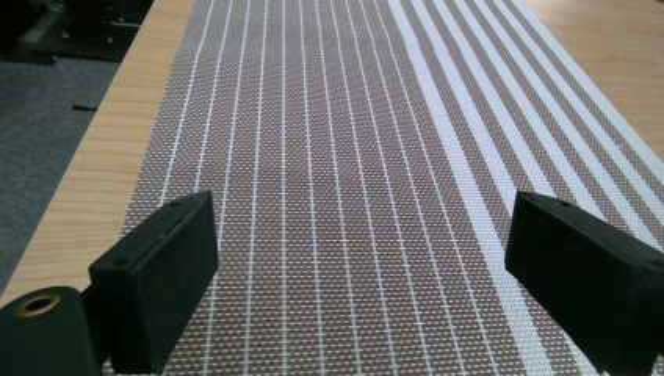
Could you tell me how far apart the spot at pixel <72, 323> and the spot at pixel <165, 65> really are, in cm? Close to 17.9 centimeters.
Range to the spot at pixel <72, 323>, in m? Around 0.052 meters.
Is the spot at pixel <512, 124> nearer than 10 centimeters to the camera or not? No
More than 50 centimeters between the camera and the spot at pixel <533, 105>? No
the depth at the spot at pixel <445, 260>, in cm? Somewhere near 14.7 centimeters.
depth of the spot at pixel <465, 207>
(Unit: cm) Somewhere near 16.7 centimeters.
